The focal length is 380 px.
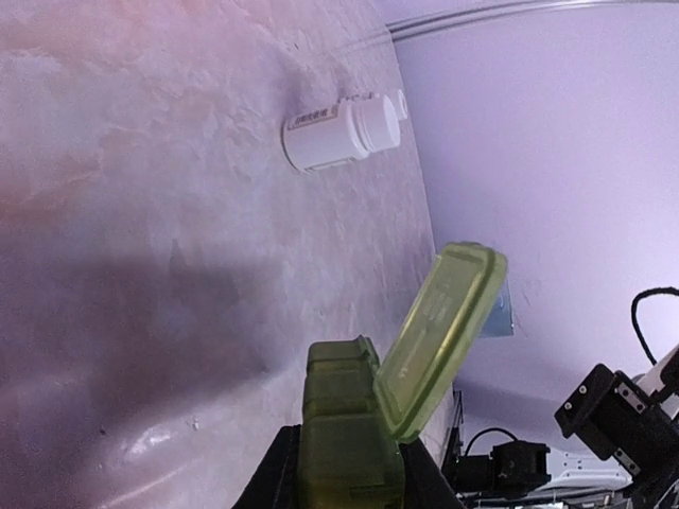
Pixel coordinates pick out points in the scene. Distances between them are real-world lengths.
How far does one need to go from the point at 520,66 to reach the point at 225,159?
2.162 ft

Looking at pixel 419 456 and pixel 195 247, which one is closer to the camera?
pixel 419 456

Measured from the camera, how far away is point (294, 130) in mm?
194

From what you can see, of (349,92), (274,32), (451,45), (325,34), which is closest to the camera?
(274,32)

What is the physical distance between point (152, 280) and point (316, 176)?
0.471 feet

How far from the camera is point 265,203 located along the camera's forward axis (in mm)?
177

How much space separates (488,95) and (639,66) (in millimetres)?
327

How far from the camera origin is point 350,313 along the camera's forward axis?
0.25 meters

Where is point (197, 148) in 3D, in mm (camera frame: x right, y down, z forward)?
(-56, -42, 137)

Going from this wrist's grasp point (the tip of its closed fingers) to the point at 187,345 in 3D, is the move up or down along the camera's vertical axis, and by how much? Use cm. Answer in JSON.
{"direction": "up", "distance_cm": 2.0}

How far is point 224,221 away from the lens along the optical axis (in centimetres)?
14.7

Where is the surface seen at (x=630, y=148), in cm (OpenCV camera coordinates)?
(53.2, -19.5, 52.6)

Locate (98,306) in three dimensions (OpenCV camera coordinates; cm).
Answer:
(-6.8, 1.5, 9.0)

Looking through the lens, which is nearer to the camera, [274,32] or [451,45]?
[274,32]

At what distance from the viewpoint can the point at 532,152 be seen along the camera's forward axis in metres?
0.60

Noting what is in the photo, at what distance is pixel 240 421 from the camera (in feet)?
0.44

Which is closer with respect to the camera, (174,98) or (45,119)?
(45,119)

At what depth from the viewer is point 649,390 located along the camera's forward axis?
0.772 feet

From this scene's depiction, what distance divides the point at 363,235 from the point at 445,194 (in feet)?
1.41

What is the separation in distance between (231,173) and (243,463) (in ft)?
0.40

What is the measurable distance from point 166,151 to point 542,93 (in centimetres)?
68.2

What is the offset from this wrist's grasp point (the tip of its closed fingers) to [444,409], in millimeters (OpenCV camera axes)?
(159, 190, 443)

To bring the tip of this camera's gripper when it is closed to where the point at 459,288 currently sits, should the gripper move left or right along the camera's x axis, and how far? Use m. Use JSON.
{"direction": "right", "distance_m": 0.025}

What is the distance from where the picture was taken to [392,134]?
18.5 centimetres

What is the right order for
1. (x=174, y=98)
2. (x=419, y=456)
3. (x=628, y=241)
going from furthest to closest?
(x=628, y=241) > (x=174, y=98) > (x=419, y=456)

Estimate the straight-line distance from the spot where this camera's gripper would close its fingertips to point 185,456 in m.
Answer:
0.06

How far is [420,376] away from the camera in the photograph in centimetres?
7.9
